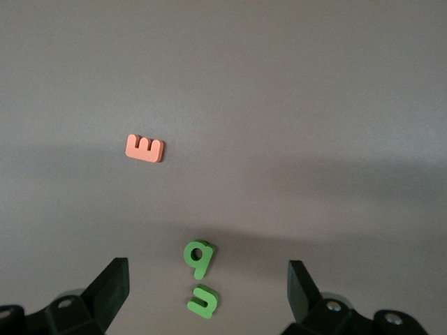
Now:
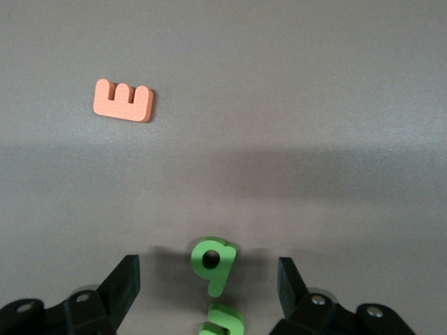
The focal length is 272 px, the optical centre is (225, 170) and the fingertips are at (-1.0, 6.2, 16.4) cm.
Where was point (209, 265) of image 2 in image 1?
[195, 258]
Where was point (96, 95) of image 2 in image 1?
[127, 144]
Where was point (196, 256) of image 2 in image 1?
[186, 251]
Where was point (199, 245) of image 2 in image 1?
[189, 244]
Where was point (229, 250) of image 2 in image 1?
[208, 249]
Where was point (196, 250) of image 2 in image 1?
[187, 248]
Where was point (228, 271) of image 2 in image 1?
[208, 262]
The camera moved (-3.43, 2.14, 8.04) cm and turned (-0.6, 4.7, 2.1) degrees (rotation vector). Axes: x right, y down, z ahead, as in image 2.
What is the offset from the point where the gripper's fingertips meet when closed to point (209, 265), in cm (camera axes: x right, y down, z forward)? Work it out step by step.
Same point in image 1: (195, 258)
Lens distortion: small
Corrected for the turn = (195, 258) rotated by (0.6, -4.7, -2.1) degrees = (176, 257)
Disparity in x = 176 - 209 = -33 px
Pixels from centre = 176 - 225 = -49 px
Depth = (focal length * move right - pixels from centre * move ahead) / disparity = (272 * (-3.43) - (-49) * 8.04) / (-33) = (-932.96 - (-393.96)) / (-33) = -539 / (-33) = 16.3 cm
Right of the camera = (x - centre x) * depth / focal length = (209 - 225) * 16.3 / 272 = -1.0 cm
Down from the camera = (y - centre y) * depth / focal length = (265 - 170) * 16.3 / 272 = 5.7 cm
From the fingertips = (right, down, depth) - fingertips = (-1.0, 5.7, 16.3) - (-1.0, 6.2, 16.4) = (0.0, -0.5, -0.1) cm
Would closing now pinch that exact spot? yes
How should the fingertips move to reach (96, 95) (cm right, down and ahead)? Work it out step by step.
Same point in image 1: (127, 144)
Lens distortion: small
Corrected for the turn = (127, 144) rotated by (0.6, -4.7, -2.1) degrees = (100, 144)
Disparity in y = 144 - 95 = 49 px
Pixels from centre = 144 - 170 = -26 px
Depth = (focal length * move down - pixels from centre * move ahead) / disparity = (272 * 2.14 - (-26) * 8.04) / 49 = (582.08 - (-209.04)) / 49 = 791.12 / 49 = 16.1 cm
Right of the camera ≈ -7.8 cm
Down from the camera ≈ -4.5 cm
From the fingertips = (right, down, depth) - fingertips = (-7.8, -4.5, 16.1) - (-1.0, 6.2, 16.4) = (-6.8, -10.7, -0.3) cm
Would closing now pinch that exact spot? no
